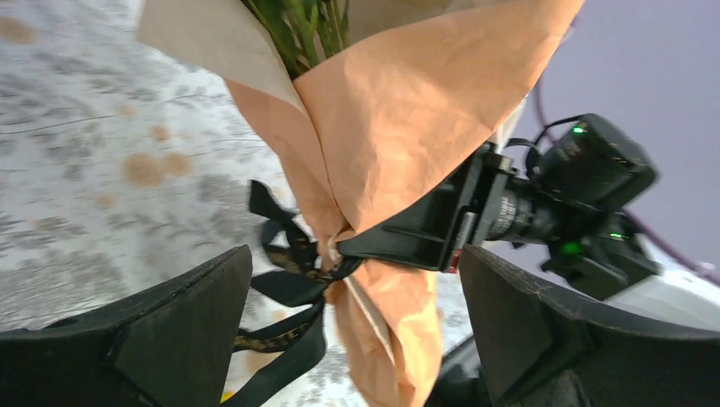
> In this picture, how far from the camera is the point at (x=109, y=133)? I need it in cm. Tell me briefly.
The camera is separated from the point at (x=109, y=133) by 35.9 centimeters.
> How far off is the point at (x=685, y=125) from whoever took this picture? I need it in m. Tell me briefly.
The camera is separated from the point at (x=685, y=125) by 0.692 meters.
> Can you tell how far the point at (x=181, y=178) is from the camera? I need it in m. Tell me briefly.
Measured from the camera, the point at (x=181, y=178) is 0.402 meters away.
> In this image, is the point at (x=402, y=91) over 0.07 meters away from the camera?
Yep
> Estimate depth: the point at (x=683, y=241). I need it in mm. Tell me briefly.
From where the picture was taken, the point at (x=683, y=241) is about 694 millimeters away.
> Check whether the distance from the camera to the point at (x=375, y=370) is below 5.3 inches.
Nope
